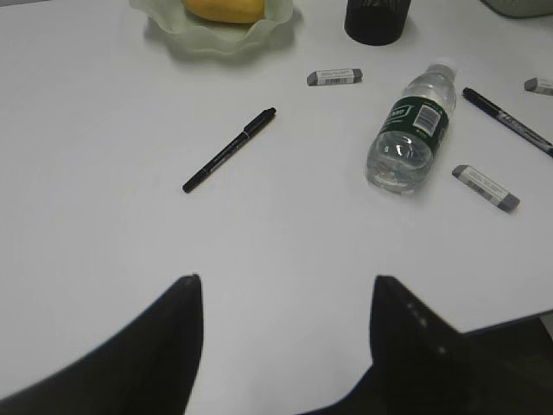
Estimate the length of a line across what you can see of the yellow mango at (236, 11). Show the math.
Real size ≈ 9.7 cm
Opposite edges: (190, 11), (263, 11)
Size in the image = 263 − 190 = 73 px
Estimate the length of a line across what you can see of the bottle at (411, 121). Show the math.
Real size ≈ 5.5 cm
Opposite edges: (390, 112), (443, 136)
Size in the image = √((443 − 390)² + (136 − 112)²) = 58 px
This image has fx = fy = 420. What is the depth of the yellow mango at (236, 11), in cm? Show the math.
Depth = focal length × real size / size in the image = 420 × 9.7 / 73 = 55.8 cm
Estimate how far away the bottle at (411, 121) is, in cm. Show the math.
Depth = focal length × real size / size in the image = 420 × 5.5 / 58 = 39.8 cm
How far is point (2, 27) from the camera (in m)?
0.577
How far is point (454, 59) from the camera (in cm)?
54.3
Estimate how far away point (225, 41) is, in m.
0.512
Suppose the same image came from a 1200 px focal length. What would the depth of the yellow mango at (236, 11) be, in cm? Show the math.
Depth = focal length × real size / size in the image = 1200 × 9.7 / 73 = 159.5 cm
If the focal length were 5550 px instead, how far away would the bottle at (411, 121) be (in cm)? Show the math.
Depth = focal length × real size / size in the image = 5550 × 5.5 / 58 = 526.3 cm
